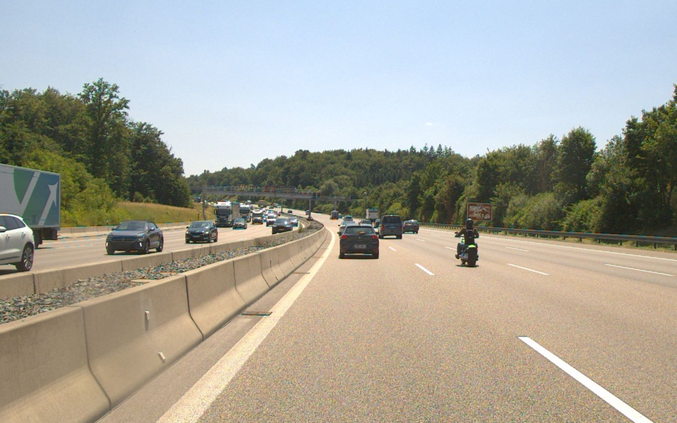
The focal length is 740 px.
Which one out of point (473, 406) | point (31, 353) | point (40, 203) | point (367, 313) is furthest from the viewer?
point (40, 203)

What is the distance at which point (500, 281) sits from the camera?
1913 cm

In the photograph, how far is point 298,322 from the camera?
37.4 ft

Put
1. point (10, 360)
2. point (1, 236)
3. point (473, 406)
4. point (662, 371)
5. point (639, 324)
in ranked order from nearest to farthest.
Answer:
1. point (10, 360)
2. point (473, 406)
3. point (662, 371)
4. point (639, 324)
5. point (1, 236)

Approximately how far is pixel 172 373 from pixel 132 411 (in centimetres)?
151

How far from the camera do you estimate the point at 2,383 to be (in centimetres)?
462

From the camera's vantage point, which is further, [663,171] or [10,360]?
[663,171]

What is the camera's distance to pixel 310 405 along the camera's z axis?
616cm

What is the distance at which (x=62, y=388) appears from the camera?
540 cm

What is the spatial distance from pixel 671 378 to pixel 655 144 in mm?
52578

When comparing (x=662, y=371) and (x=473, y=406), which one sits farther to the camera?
(x=662, y=371)

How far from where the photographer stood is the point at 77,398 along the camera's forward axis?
552 cm

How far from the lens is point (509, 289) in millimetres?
16729

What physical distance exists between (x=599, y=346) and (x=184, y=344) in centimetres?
497

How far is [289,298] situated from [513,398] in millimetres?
8806

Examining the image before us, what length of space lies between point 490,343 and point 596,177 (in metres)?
68.8

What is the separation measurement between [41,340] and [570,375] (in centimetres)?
486

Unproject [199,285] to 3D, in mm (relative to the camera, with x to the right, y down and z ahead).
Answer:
(-1861, 952, 10085)

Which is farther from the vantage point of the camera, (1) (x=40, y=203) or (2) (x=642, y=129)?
(2) (x=642, y=129)

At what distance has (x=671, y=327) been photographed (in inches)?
419

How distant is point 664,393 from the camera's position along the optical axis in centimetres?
664

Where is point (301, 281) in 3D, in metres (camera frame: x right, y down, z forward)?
(-0.93, 1.70, 18.91)

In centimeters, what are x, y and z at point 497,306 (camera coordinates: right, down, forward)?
(292, 166, 1345)
